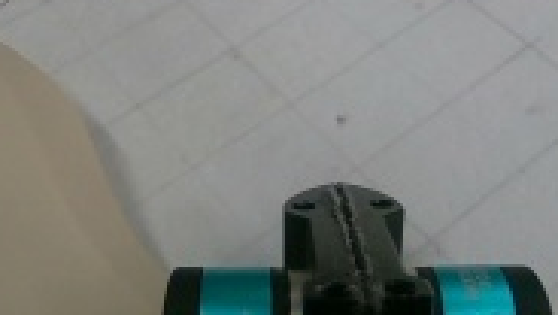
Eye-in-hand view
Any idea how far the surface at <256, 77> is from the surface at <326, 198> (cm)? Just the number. 5.3
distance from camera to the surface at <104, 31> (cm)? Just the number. 14.7
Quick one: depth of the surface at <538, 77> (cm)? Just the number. 13.6
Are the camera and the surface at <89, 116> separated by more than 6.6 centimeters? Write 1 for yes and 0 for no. 1
